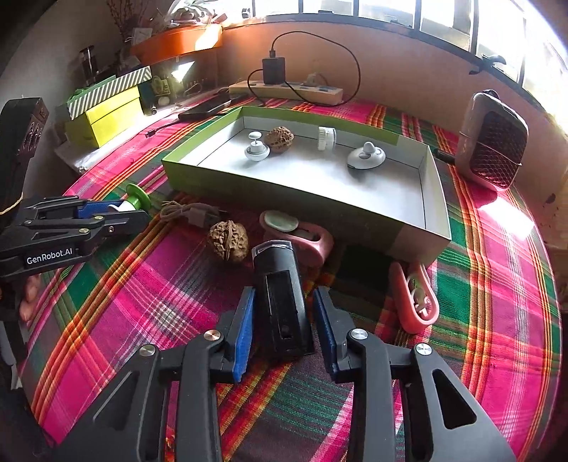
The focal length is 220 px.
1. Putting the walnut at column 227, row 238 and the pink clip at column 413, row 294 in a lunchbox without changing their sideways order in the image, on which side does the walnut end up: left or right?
Left.
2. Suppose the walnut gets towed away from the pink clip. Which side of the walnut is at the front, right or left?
Left.
